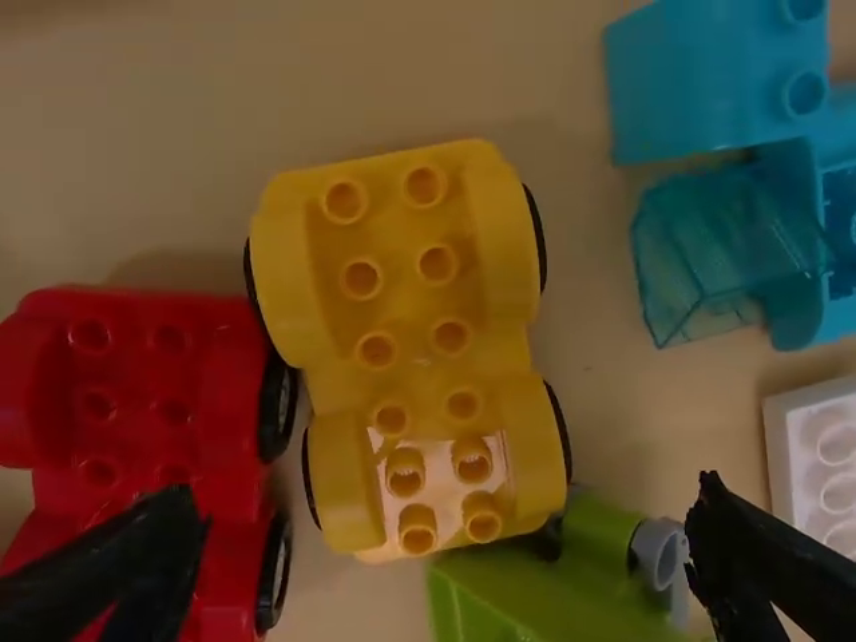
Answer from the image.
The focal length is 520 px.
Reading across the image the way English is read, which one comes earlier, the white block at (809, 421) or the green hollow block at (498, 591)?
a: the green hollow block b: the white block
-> a
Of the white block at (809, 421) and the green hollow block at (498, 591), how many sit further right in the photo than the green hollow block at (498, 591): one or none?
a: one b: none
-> a
